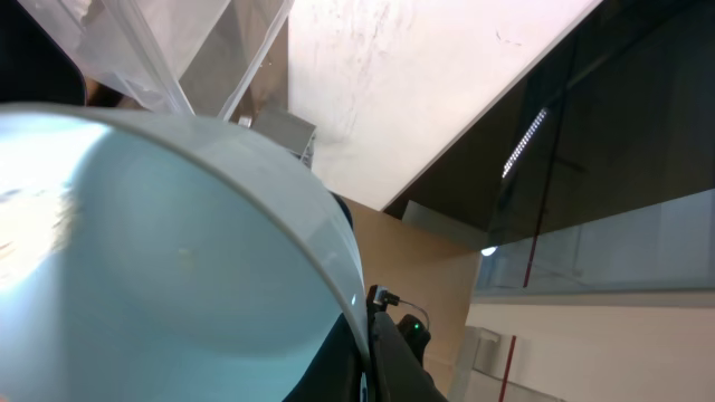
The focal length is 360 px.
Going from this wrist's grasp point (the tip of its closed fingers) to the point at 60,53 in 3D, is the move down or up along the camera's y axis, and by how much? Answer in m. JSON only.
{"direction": "up", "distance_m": 0.102}

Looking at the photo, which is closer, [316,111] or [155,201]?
[155,201]

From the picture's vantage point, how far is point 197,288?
14.0 centimetres

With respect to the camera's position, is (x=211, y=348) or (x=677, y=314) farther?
(x=677, y=314)

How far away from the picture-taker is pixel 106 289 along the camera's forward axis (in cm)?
13.5

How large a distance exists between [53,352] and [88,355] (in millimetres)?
11

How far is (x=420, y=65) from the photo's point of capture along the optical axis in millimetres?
583

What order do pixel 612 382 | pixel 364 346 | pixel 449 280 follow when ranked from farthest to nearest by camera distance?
pixel 612 382 → pixel 449 280 → pixel 364 346

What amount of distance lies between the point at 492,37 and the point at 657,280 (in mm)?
1371

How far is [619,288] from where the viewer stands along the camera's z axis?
1.479m

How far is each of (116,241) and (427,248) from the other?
126.2 cm

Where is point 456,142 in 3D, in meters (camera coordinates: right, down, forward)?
(0.205, -0.126, 0.771)

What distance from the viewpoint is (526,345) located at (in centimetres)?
191.0

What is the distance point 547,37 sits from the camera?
0.462 metres

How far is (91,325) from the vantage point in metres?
0.131

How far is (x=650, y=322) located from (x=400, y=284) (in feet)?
3.152

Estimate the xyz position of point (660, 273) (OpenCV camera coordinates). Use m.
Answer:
(1.122, 0.267, 1.339)

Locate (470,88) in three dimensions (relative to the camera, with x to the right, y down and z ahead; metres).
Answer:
(0.183, -0.186, 0.596)

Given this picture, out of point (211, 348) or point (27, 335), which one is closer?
point (27, 335)

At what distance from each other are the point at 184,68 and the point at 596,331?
1.846m

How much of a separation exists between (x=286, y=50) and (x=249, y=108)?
0.151m

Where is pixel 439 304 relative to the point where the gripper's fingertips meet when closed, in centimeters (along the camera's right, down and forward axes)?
(28.5, 33.3, 119.9)

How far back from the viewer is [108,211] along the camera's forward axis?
0.123 meters

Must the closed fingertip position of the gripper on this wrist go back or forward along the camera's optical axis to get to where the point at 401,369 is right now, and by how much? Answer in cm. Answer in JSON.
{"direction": "back", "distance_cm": 3.1}

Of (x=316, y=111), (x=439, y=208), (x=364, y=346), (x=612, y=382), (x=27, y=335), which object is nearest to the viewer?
(x=364, y=346)

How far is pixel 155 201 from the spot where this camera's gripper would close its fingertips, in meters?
0.082

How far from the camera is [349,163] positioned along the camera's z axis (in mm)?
1040
